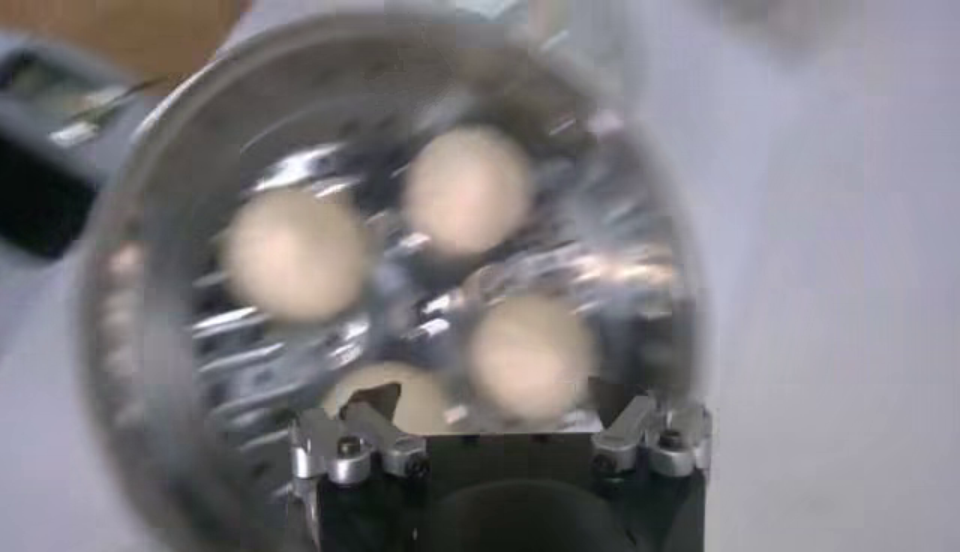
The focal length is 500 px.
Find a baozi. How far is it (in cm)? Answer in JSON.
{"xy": [468, 188], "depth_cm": 29.5}
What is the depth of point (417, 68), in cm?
29.9
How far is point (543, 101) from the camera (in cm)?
30.8
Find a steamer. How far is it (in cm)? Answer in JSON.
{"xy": [137, 255], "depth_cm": 23.2}
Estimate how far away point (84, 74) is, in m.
0.900
